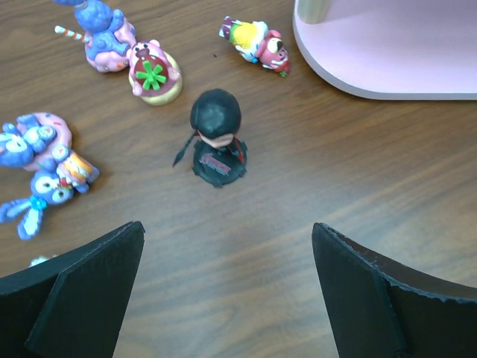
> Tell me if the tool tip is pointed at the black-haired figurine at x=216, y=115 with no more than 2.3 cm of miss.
yes
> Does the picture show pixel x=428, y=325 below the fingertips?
yes
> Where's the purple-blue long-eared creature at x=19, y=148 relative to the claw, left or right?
left
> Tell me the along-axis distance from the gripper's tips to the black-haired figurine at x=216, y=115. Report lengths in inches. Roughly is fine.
4 in
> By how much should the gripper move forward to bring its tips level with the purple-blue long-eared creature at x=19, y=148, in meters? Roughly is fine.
0.12 m
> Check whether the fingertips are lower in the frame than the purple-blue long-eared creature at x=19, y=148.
yes
